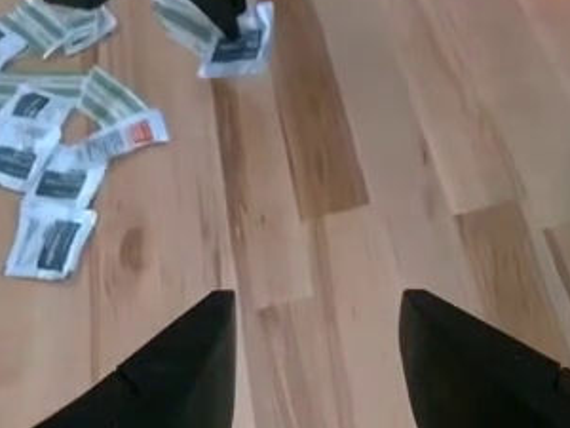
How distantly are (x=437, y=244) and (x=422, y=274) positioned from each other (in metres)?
0.021

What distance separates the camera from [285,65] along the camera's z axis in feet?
1.443

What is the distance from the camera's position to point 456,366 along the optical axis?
8.2cm

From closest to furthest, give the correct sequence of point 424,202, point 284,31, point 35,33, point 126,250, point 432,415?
point 432,415 → point 424,202 → point 126,250 → point 284,31 → point 35,33

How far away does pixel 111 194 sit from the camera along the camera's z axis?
0.417m

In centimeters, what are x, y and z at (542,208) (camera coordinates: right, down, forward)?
(14.6, -0.3, 35.3)

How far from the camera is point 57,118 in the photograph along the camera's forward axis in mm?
455

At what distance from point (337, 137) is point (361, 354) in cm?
14.3

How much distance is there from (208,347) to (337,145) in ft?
1.076

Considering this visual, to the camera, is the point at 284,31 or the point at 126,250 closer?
the point at 126,250

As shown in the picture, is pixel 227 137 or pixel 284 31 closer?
pixel 227 137

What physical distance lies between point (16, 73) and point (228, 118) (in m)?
0.195

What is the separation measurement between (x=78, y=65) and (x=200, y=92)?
0.113 metres

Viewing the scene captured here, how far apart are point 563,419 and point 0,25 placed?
563 mm

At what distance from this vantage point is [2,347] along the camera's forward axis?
37.9 cm

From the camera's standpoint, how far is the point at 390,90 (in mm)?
411

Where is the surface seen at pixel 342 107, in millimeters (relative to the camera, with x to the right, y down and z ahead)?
(39, -71, 412)

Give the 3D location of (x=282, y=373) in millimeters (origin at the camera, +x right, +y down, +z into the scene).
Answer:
(-2, 87, 338)

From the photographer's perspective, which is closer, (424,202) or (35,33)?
(424,202)

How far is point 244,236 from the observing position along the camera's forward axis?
1.254 ft

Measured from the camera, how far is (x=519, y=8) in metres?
0.422

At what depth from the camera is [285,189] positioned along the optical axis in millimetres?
392

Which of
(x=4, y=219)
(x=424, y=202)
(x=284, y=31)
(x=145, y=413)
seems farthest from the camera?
(x=284, y=31)
